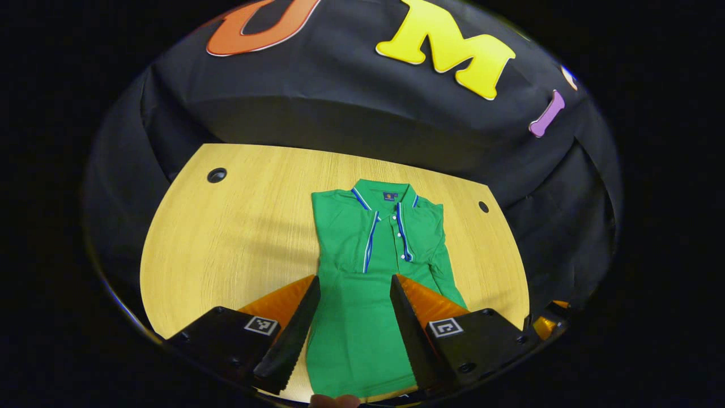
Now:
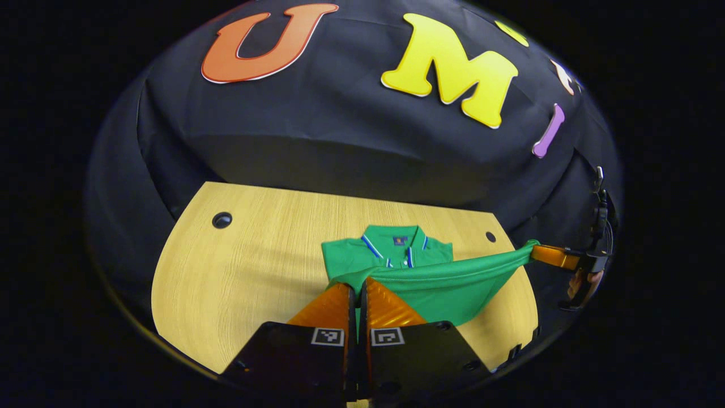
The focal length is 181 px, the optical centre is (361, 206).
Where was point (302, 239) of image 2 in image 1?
[293, 191]
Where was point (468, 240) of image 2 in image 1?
[460, 205]
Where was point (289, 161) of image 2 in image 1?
[285, 119]
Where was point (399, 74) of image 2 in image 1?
[394, 44]
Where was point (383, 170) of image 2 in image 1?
[376, 129]
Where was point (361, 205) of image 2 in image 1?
[354, 162]
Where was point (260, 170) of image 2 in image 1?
[257, 129]
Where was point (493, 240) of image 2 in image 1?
[485, 210]
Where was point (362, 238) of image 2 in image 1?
[352, 190]
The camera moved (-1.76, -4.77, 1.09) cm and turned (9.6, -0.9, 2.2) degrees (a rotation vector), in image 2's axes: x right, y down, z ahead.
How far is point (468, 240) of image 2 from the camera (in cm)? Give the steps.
In image 1: (460, 205)
Lens distortion: too large to triangulate
Estimated depth: about 47.2 cm
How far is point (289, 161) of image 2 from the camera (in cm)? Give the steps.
In image 1: (285, 119)
Lens distortion: too large to triangulate
Estimated depth: about 39.9 cm
